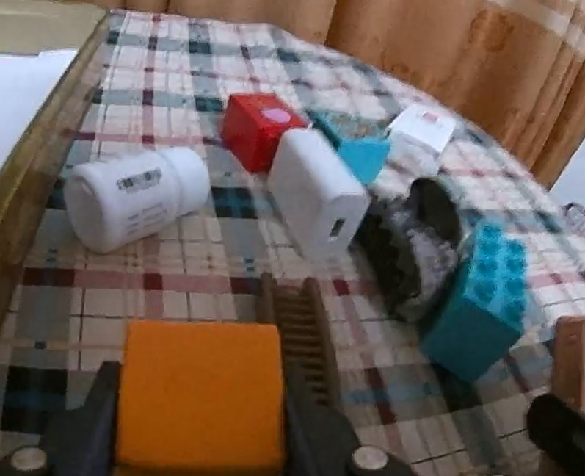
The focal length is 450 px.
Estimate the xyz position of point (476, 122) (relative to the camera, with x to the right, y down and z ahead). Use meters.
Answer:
(0.333, -0.203, 0.736)

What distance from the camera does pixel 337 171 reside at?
19.8 centimetres

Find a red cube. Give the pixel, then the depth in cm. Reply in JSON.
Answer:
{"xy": [258, 130], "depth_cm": 23.0}

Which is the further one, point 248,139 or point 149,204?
point 248,139

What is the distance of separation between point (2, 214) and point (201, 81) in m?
0.234

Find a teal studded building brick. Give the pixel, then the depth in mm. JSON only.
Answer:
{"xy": [478, 314], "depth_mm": 166}

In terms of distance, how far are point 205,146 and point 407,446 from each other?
0.188 m

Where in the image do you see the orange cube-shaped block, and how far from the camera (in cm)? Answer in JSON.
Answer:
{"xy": [200, 402], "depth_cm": 9.7}

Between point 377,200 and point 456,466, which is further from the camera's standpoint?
point 377,200

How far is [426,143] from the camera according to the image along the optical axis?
28.8 cm

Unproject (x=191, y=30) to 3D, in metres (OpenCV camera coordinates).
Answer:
(-0.087, -0.195, 0.381)

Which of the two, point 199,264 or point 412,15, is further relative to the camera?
point 412,15

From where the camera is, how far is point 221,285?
180 millimetres

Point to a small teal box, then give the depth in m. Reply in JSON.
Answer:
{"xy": [353, 145], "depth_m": 0.245}

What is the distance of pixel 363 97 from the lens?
37.2cm

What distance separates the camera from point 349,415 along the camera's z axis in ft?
0.504

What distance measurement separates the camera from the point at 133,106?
0.870 feet

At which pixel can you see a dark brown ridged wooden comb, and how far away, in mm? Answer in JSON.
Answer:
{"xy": [304, 338], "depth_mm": 155}

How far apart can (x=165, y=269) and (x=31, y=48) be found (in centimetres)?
21.6

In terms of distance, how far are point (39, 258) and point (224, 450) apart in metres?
0.117

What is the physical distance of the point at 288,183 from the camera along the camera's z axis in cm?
21.2

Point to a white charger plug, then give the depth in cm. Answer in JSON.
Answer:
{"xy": [316, 194], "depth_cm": 19.0}

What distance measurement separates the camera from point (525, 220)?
30.1 centimetres
